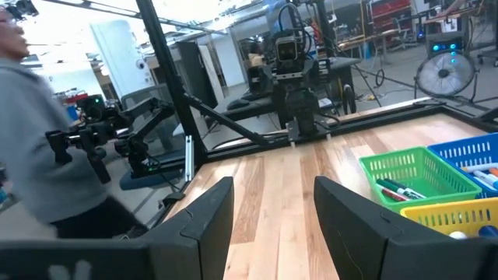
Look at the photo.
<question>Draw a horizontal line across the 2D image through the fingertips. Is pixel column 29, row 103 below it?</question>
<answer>No.</answer>
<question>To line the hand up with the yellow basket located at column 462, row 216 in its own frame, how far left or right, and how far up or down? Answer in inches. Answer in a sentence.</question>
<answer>In the gripper's frame, pointing the fingers straight at the yellow basket located at column 462, row 216 calls for a shift of 9.5 inches right and 5.2 inches down.</answer>
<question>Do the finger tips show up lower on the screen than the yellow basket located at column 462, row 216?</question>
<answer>No.</answer>
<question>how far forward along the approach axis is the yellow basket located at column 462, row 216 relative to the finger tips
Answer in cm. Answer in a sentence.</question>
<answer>Moving straight along its axis, the tool tip reaches the level of the yellow basket located at column 462, row 216 after 15.1 centimeters.</answer>
